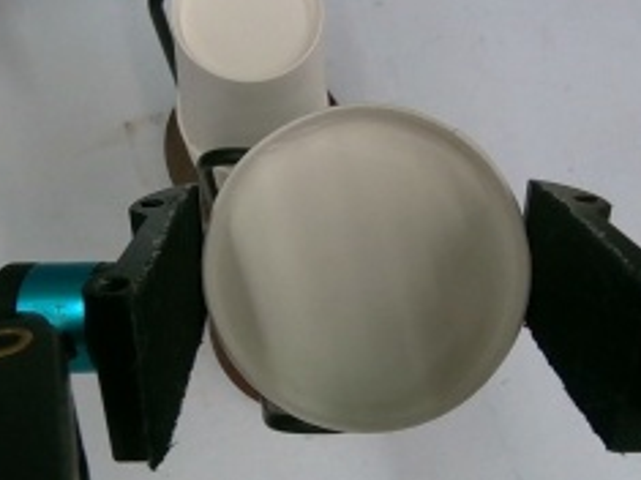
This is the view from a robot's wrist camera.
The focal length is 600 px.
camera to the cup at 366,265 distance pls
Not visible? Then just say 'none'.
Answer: Roughly 4.1 inches
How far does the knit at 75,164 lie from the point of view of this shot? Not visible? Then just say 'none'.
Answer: none
